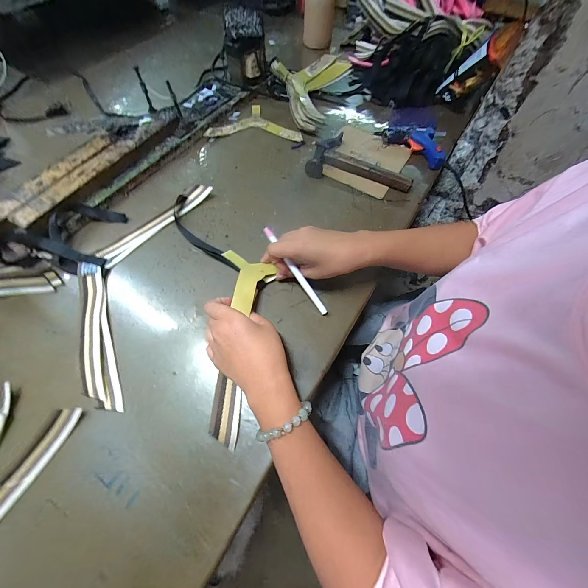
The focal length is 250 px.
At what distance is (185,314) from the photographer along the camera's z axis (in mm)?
352

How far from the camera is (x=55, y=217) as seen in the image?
384 millimetres

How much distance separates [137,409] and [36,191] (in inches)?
14.71

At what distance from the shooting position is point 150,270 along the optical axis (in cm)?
38.1

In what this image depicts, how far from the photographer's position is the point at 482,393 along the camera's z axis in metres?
0.17

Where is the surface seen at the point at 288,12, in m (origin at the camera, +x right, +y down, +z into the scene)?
(-0.016, -0.824, 0.736)

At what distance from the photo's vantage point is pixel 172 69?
25.25 inches

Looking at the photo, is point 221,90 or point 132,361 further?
point 221,90

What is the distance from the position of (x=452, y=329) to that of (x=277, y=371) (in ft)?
0.56

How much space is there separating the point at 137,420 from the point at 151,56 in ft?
2.73

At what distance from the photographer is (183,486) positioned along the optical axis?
0.863ft

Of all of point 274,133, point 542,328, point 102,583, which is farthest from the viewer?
point 274,133

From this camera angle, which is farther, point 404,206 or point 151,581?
point 404,206

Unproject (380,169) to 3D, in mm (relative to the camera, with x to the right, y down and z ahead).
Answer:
(161, -231, 465)

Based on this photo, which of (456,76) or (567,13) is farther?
(456,76)

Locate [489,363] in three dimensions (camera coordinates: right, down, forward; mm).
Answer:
(138, 49, 177)

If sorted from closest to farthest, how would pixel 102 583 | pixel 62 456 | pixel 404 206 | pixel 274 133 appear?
pixel 102 583
pixel 62 456
pixel 404 206
pixel 274 133

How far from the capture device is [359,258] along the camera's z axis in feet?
1.02

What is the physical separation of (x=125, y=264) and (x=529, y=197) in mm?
529

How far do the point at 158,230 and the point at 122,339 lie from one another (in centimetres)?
18.4

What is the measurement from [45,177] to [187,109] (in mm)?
303

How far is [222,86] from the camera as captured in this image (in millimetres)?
581

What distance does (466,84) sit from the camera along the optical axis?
21.50 inches
